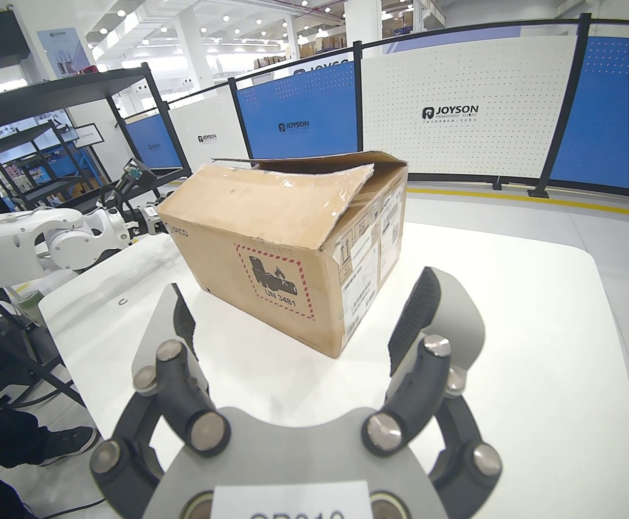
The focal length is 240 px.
- What's the z-distance of point (499, 427) from the camera?
- 8.5 inches
- How far is it from point (563, 256) over to point (499, 427)?
- 13.3 inches
- What's the range from the camera to point (517, 103)?
- 63.8 inches
- What depth would a depth sensor at the camera report for point (515, 179)?
- 75.4 inches
- Work out how far point (563, 256) is from the camera's viewpoint.
- 14.6 inches
- Work out whether point (78, 338) or point (400, 88) is the more distant one.
- point (400, 88)
- Range to point (331, 245)?
- 8.5 inches
